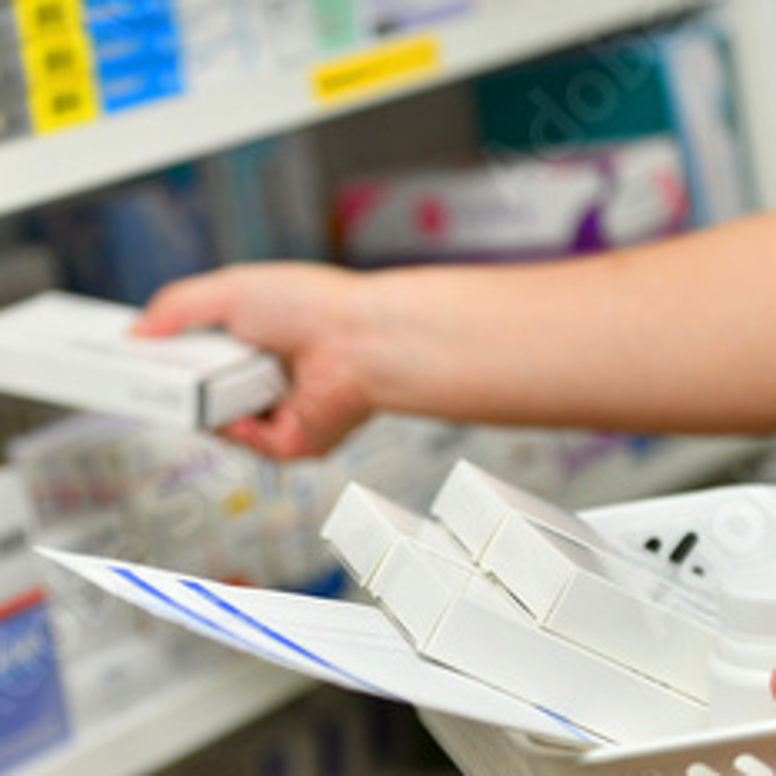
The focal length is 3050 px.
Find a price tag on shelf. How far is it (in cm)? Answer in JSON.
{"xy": [378, 71], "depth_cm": 162.6}
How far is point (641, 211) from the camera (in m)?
1.820
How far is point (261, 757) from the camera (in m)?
1.927
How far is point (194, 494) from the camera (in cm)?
158.0
